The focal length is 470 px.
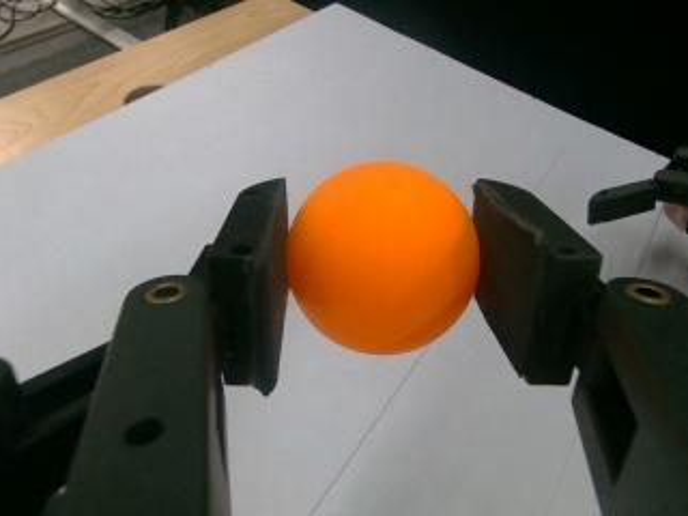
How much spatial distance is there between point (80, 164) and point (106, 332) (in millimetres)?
141

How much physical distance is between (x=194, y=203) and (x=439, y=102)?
25.5 cm

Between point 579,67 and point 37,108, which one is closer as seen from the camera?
point 37,108

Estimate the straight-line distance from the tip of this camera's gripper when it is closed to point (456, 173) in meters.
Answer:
0.293

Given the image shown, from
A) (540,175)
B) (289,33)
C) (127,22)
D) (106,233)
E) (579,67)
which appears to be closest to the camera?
(106,233)

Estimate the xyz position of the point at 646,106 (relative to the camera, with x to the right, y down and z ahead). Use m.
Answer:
(0.552, -0.277, 0.839)

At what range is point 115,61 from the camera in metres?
0.452

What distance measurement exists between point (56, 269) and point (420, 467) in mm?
232

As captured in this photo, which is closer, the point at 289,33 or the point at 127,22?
the point at 289,33

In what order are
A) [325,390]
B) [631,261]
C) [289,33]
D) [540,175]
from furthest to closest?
[289,33]
[540,175]
[631,261]
[325,390]

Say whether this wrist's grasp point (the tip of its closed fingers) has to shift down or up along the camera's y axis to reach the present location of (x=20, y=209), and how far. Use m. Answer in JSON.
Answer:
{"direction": "up", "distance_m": 0.026}

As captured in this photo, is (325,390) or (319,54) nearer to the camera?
(325,390)

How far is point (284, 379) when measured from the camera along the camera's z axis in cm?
25.0

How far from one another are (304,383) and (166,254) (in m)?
0.119

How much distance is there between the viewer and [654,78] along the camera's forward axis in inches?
31.95

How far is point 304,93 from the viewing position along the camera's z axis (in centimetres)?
42.0

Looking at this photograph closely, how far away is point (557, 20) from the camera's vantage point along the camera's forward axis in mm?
898

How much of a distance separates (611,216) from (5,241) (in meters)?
0.379

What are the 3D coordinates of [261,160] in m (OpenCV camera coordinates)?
(-0.063, -0.074, 0.356)

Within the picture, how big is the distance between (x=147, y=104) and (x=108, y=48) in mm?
1568

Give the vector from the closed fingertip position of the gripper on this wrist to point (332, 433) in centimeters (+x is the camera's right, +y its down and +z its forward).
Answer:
(-1.2, 9.3, 12.8)

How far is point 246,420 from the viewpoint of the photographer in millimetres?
234

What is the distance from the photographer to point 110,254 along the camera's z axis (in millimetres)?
285

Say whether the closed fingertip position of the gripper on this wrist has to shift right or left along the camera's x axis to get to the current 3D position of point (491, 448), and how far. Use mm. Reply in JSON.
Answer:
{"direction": "right", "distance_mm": 71}

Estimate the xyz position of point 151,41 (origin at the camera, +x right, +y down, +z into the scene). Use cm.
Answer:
(-19.8, -22.3, 48.1)

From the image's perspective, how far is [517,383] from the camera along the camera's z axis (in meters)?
0.269

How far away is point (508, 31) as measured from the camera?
3.201 ft
